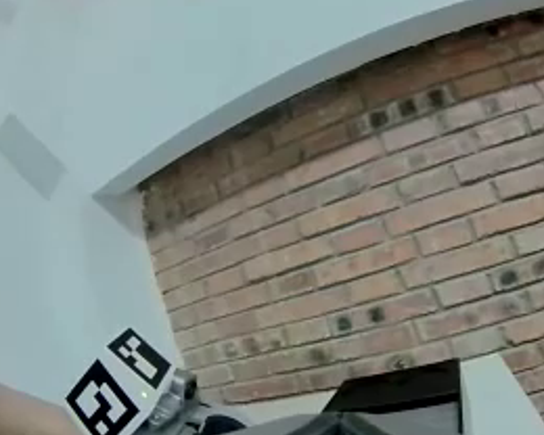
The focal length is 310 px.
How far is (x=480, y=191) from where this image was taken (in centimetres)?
55.4

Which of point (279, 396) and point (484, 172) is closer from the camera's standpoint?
point (484, 172)

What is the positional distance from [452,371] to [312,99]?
2.152ft

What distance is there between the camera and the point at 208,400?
2.722ft

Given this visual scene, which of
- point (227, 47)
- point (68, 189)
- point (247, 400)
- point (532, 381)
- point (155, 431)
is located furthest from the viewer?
point (68, 189)

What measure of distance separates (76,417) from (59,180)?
0.805m

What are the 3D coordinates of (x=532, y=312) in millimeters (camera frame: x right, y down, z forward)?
(517, 182, 475)

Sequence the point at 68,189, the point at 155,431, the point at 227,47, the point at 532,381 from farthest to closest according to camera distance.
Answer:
1. the point at 68,189
2. the point at 227,47
3. the point at 532,381
4. the point at 155,431

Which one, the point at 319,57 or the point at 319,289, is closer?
the point at 319,57

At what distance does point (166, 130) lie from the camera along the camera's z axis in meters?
0.756

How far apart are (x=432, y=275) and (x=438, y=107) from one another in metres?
0.365

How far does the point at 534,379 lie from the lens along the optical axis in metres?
0.451

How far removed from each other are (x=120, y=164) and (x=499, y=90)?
918mm

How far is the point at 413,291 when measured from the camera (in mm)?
599

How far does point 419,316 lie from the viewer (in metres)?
0.587

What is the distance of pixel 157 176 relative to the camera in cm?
97.0

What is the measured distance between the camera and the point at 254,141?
0.817 meters

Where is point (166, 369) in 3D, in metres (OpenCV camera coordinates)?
(-0.097, 0.128, 0.258)

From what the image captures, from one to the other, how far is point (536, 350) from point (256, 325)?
2.147ft

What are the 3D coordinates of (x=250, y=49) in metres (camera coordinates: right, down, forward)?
(-0.057, -0.364, 0.669)

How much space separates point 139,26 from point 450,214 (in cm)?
96.4

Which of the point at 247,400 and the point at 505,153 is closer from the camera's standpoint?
the point at 505,153

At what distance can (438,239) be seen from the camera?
586mm
